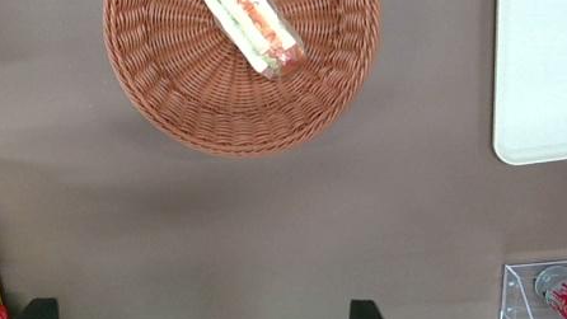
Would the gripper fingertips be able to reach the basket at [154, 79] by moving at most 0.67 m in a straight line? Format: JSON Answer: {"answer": true}
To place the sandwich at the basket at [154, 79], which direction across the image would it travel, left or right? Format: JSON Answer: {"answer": "left"}
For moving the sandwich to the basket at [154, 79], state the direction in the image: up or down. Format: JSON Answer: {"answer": "down"}
